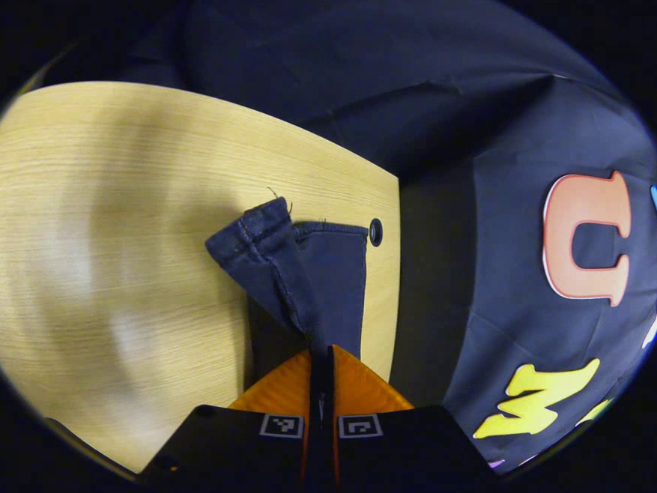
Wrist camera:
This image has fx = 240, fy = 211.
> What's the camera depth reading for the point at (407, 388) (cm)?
49.2 cm
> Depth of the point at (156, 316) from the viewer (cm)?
12.6 cm
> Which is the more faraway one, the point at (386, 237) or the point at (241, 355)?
The point at (386, 237)
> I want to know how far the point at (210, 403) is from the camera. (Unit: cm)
14.9 cm
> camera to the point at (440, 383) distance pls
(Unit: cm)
43.2 cm
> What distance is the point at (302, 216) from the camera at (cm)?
25.3 cm
